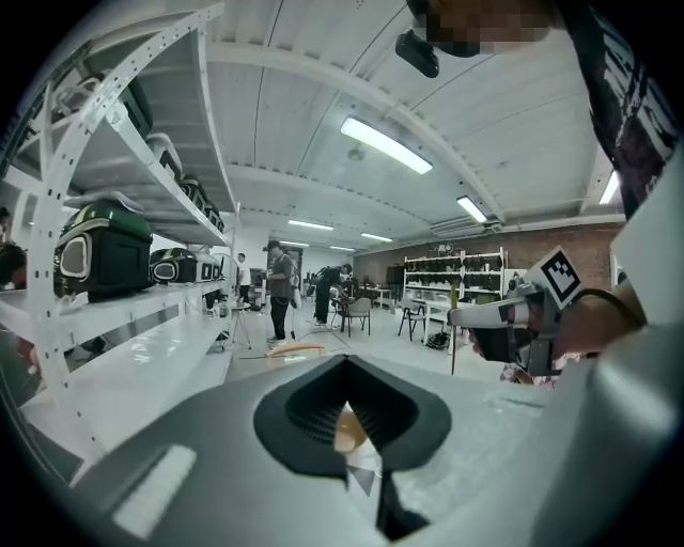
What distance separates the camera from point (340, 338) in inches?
111.24

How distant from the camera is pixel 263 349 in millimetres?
2082

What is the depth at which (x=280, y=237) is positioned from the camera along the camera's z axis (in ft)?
15.198

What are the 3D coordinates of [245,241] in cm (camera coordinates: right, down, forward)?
(-289.5, -99.9, 432.5)

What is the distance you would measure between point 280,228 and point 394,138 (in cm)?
402.9

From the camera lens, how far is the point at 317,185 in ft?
8.980

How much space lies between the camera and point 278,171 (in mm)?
2361

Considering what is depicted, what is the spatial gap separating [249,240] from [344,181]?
3358mm

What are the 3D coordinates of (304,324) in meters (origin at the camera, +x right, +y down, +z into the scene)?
(-0.860, 1.080, 3.441)

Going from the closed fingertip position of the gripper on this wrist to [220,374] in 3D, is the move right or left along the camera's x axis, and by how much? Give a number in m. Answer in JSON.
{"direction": "left", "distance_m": 1.089}

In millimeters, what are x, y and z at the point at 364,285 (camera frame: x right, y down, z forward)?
(662, 310, 4830)

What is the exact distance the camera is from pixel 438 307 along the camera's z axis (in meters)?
2.418

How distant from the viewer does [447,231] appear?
12.829ft

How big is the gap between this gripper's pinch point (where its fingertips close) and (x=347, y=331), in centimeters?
323.9

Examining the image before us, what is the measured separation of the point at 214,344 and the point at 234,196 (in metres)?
3.181

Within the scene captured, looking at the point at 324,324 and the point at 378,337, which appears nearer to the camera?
the point at 378,337

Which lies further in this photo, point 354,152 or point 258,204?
point 258,204

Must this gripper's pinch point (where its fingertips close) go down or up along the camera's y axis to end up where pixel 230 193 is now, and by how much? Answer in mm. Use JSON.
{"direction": "up", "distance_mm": 784}

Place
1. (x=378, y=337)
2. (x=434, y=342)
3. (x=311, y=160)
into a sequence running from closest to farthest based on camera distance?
(x=311, y=160) < (x=434, y=342) < (x=378, y=337)

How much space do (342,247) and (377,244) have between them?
1.136m

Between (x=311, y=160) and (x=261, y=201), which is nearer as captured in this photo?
(x=311, y=160)

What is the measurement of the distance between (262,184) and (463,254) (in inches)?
187.81

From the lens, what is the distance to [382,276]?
4889mm

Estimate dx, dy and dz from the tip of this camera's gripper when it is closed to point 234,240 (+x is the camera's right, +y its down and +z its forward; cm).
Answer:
(-127.0, -45.8, 155.0)

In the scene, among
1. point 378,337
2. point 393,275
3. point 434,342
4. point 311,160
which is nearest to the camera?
point 311,160

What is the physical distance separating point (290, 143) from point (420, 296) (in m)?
4.750

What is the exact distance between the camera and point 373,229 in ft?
15.339
